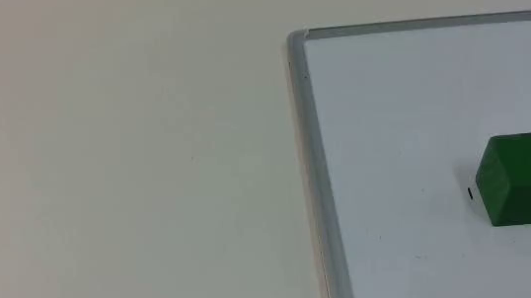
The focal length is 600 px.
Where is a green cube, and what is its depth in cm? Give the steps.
Position in the image: (503, 177)
Edge pixels: (503, 135), (503, 225)
Size in pixels = 225 - 135 = 90 px
Real size ~ 6.6 cm
Depth = focal length * real size / size in pixels = 600 * 6.6 / 90 = 44.0 cm
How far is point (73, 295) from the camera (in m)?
0.449
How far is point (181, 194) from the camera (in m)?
0.506
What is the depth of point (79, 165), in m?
0.536
